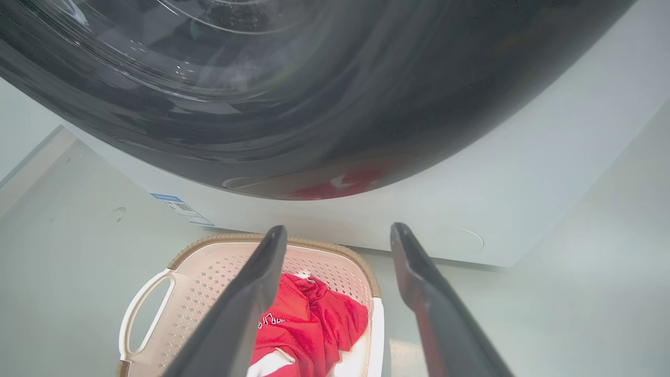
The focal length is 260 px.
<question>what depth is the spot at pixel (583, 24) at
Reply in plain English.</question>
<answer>Looking through the camera, the spot at pixel (583, 24) is about 8.2 centimetres away.</answer>
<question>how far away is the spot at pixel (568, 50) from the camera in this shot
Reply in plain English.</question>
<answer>The scene depth at the spot at pixel (568, 50) is 9.1 centimetres.</answer>
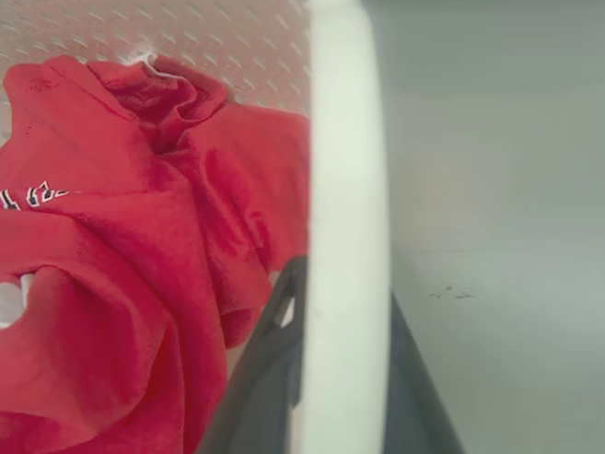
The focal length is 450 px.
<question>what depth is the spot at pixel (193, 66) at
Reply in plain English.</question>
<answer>Looking through the camera, the spot at pixel (193, 66) is about 18.6 centimetres away.</answer>
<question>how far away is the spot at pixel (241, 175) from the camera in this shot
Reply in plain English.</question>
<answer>The scene depth at the spot at pixel (241, 175) is 18.0 centimetres.</answer>
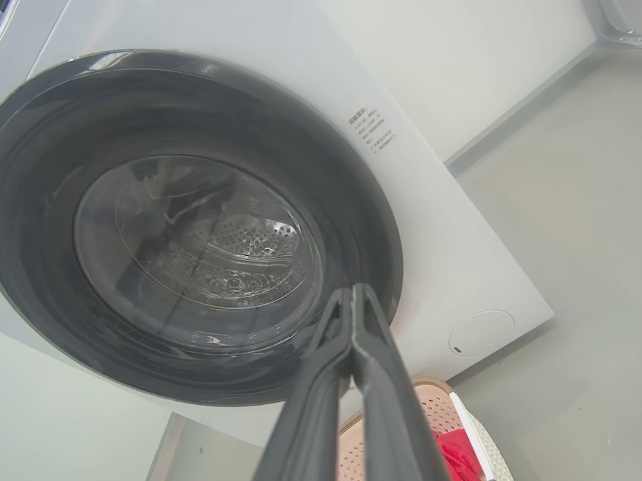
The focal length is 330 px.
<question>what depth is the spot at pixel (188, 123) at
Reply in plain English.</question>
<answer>Looking through the camera, the spot at pixel (188, 123) is about 29.8 centimetres away.</answer>
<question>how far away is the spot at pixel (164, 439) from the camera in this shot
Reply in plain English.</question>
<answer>The scene depth at the spot at pixel (164, 439) is 116.6 centimetres.</answer>
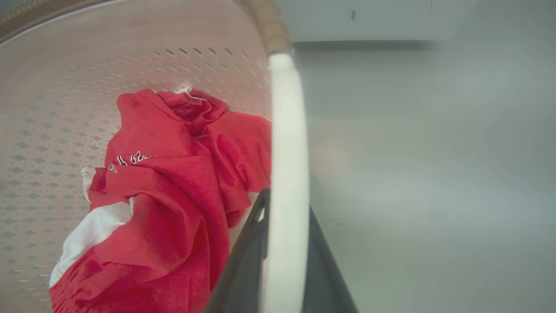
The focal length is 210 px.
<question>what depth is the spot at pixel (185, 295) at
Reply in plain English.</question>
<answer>Looking through the camera, the spot at pixel (185, 295) is about 13.9 centimetres away.</answer>
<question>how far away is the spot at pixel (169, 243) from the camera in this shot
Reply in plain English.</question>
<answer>The scene depth at the spot at pixel (169, 243) is 14.5 centimetres.</answer>
